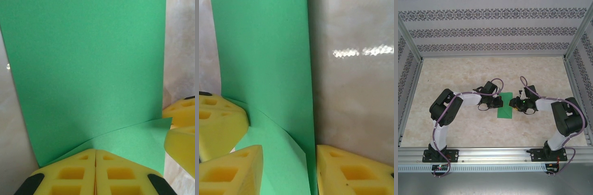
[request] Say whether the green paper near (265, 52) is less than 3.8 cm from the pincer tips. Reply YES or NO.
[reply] NO
